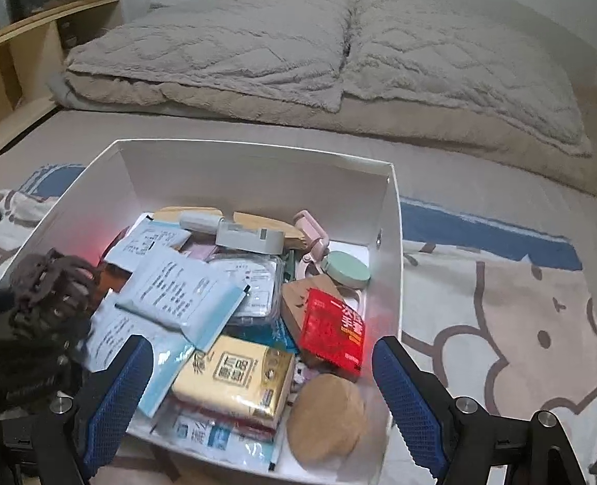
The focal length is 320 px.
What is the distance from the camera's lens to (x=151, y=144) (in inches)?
10.36

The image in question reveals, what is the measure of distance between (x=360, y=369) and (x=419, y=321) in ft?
0.25

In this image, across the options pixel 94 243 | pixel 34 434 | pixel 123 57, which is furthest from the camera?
pixel 123 57

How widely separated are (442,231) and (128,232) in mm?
338

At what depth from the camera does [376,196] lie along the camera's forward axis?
0.26 meters

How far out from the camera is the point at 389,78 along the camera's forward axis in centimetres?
48.1

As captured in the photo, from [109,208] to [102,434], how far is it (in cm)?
26.0

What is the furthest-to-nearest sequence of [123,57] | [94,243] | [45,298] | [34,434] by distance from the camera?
1. [123,57]
2. [94,243]
3. [45,298]
4. [34,434]

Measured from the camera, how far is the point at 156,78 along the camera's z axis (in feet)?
1.64

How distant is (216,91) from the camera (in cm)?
50.3

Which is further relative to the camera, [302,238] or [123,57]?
[123,57]

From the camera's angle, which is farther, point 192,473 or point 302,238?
point 302,238

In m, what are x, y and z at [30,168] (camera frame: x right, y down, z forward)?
(-0.462, -0.137, 0.403)

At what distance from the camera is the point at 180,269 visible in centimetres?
20.9

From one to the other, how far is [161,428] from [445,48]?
67.3cm

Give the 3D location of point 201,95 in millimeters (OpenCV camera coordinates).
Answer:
(-165, -263, 508)

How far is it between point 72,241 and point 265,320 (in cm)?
18.1

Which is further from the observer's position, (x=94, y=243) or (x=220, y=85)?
(x=220, y=85)

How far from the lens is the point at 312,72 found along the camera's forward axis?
0.49m

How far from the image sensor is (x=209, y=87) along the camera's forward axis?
19.79 inches

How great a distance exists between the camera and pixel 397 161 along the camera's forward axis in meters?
0.46

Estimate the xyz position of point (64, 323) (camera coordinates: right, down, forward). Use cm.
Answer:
(-14.5, 5.0, 15.6)

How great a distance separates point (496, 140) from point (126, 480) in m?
0.68
